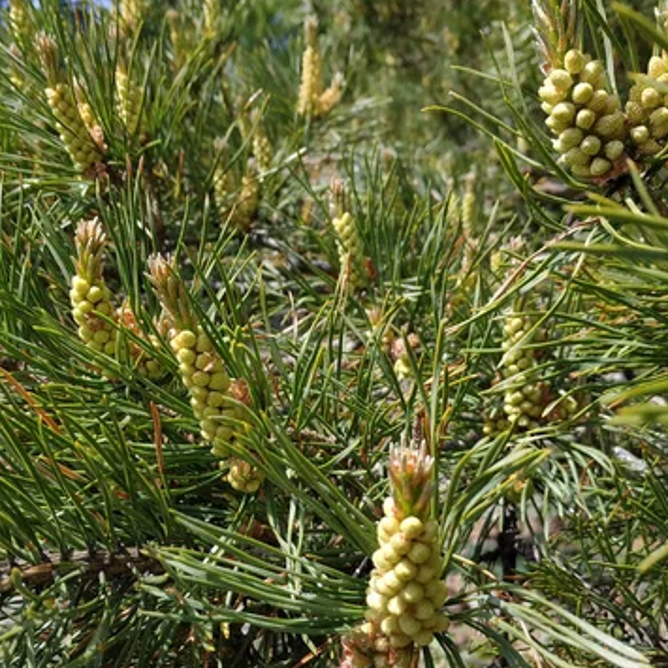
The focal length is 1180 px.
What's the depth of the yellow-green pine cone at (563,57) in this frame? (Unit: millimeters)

283 millimeters.

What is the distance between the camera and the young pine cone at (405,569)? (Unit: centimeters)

25.9 centimeters.

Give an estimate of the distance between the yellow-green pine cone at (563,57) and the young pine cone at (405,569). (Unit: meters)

0.128 meters.

